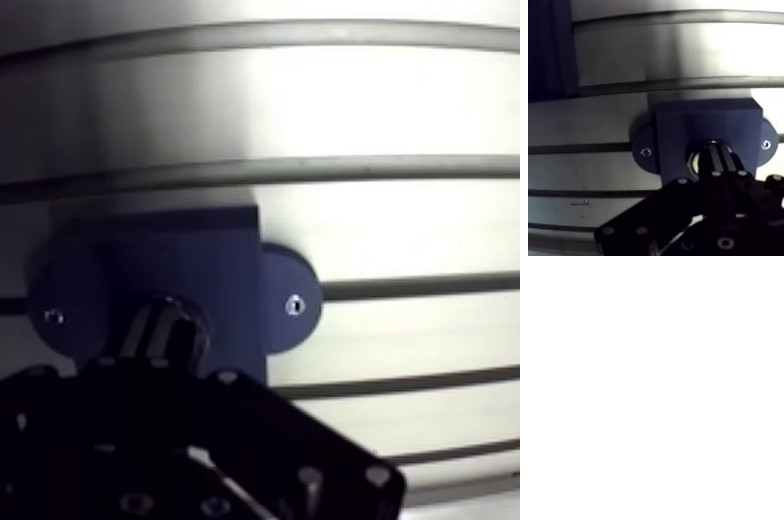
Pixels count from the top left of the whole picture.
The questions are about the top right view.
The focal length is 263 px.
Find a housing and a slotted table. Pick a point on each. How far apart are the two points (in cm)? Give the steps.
Housing: at (705, 121), depth: about 17.6 cm
Slotted table: at (724, 50), depth: about 18.0 cm
Difference in the image plane: about 5.4 cm
Depth difference = 18.0 - 17.6 = 0.4 cm
Straight-line distance = sqrt(difference in the image plane^2 + depth difference^2) = sqrt(5.4^2 + 0.4^2) = 5.4 cm
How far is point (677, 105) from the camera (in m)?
0.19
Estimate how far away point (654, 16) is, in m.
0.17
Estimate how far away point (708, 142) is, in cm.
18.0
